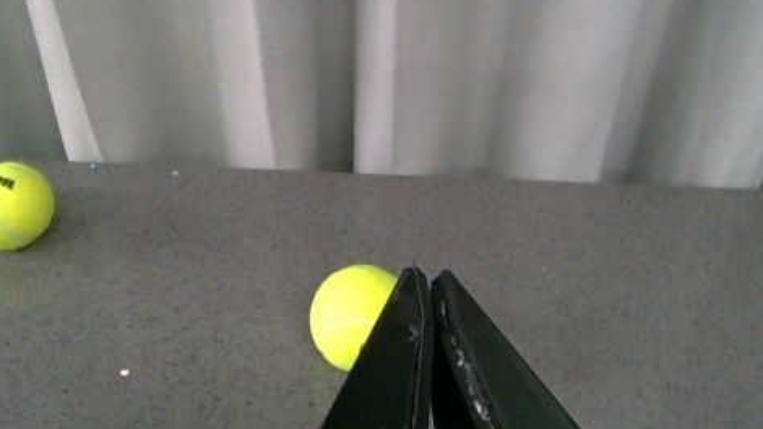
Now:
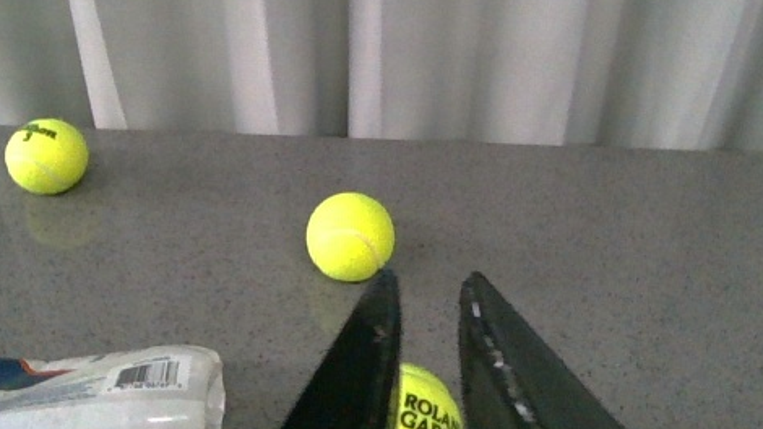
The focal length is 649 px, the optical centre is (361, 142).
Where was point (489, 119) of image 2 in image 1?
[515, 152]
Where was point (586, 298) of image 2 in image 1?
[642, 391]
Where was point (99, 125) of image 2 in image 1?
[72, 157]
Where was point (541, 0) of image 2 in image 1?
[581, 23]
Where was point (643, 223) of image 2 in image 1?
[698, 286]
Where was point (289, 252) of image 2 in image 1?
[289, 329]
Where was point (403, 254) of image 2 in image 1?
hidden
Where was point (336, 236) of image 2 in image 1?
[345, 325]
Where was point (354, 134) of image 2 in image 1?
[361, 168]
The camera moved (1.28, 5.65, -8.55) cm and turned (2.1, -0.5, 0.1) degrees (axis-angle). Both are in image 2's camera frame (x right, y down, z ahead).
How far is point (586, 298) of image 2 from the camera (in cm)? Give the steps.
Match in image 1: (642, 391)
Lens distortion: small
Corrected for the turn = (642, 391) rotated by (-2.1, 0.5, -0.1) degrees = (653, 419)
Parallax in y = 419 - 298 = 121 px
Pixels from centre = 419 - 142 = 277 px
Depth = (focal length · move down - pixels from centre · move ahead) / parallax = (649 · 5.65 - 277 · (-8.55)) / 121 = (3666.85 - (-2368.35)) / 121 = 6035.2 / 121 = 49.9 cm
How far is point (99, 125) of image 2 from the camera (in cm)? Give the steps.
Match in image 1: (72, 157)
Lens distortion: small
Corrected for the turn = (72, 157) rotated by (-2.1, 0.5, -0.1) degrees = (78, 181)
Parallax in y = 181 - 125 = 56 px
Pixels from centre = 181 - 142 = 39 px
Depth = (focal length · move down - pixels from centre · move ahead) / parallax = (649 · 5.65 - 39 · (-8.55)) / 56 = (3666.85 - (-333.45)) / 56 = 4000.3 / 56 = 71.4 cm
